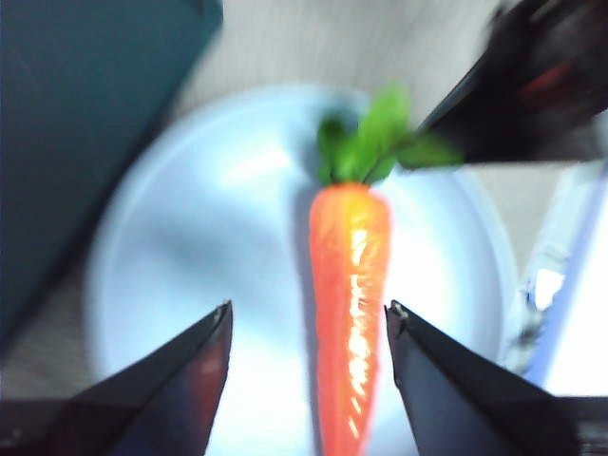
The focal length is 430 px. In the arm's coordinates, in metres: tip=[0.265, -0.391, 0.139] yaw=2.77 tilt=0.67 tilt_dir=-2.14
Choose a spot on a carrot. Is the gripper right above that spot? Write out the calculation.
Carrot: at (350, 285)
Going straight down, the gripper lands at: (279, 337)
Offset right in the picture ~ 0.031 m
Offset up in the picture ~ 0.023 m
Picture right, in the arm's axes = (cos(yaw), sin(yaw)) = (cos(2.77), sin(2.77)) = (-0.932, 0.363)
Picture up, in the arm's axes = (-sin(yaw), cos(yaw)) = (-0.363, -0.932)
Move = offset right * picture right + offset up * picture up = 0.031 * (-0.932, 0.363) + 0.023 * (-0.363, -0.932) = (-0.037, -0.010) m
New position = tip + move = (0.265, -0.391) + (-0.037, -0.010) = (0.228, -0.401) m
Distance to move = sqrt((-0.037)**2 + (-0.010)**2) = 0.038 m
Lined up (within 0.02 m)? 0.038 >= 0.02, so no
